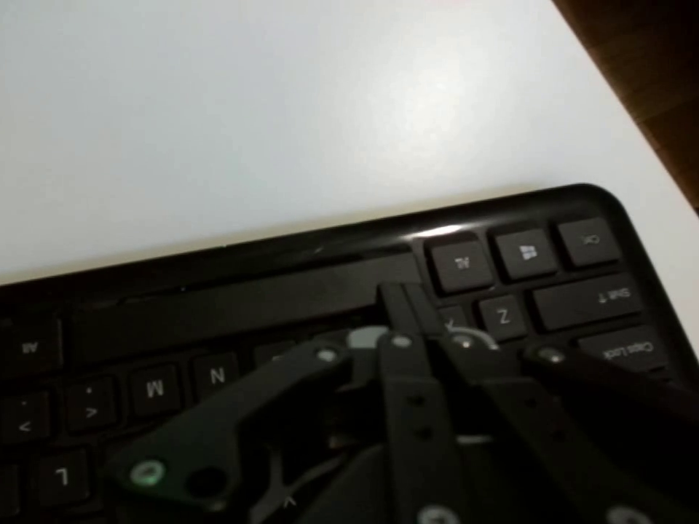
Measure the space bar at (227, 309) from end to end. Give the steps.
True size ≈ 11.2 cm
Edge pixels: (73, 341), (417, 271)
Size in the image = √((417 - 73)² + (341 - 271)²) = 351 px
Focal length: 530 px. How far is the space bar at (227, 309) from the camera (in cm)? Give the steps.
Distance from the camera = focal length × true size / size in the image = 530 × 11.2 / 351 = 16.9 cm
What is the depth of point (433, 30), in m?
0.229
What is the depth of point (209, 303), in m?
0.171
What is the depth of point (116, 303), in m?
0.172
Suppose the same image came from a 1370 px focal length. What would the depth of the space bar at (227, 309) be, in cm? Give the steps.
Distance from the camera = focal length × true size / size in the image = 1370 × 11.2 / 351 = 43.7 cm
